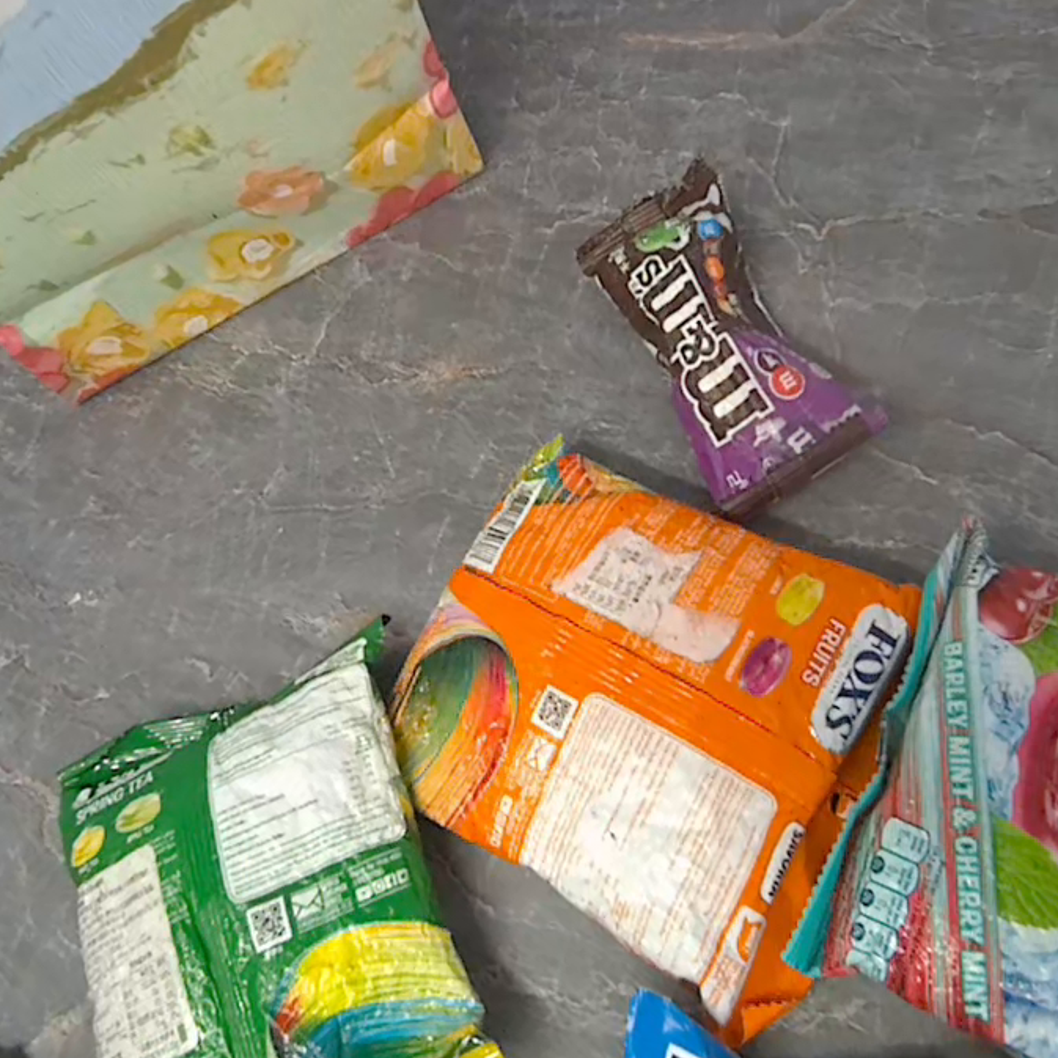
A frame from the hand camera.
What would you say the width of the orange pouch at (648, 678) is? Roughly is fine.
14 cm.
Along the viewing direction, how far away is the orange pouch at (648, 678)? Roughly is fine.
31 cm.
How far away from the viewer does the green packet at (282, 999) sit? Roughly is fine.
31 cm.
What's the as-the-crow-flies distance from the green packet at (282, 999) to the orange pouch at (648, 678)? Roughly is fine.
14 cm.
